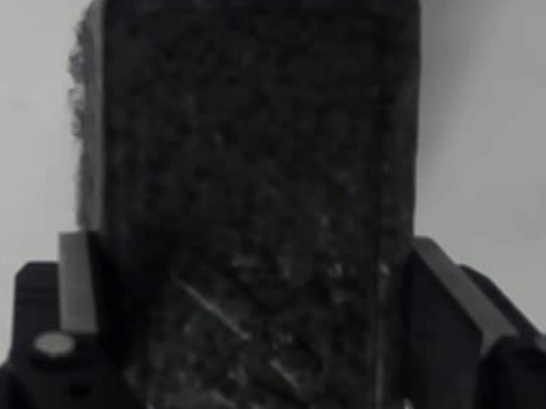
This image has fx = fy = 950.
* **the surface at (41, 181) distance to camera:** 26 centimetres
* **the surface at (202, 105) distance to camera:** 16 centimetres
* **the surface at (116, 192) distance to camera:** 15 centimetres
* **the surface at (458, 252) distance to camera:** 29 centimetres
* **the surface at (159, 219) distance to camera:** 15 centimetres
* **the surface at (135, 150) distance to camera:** 15 centimetres
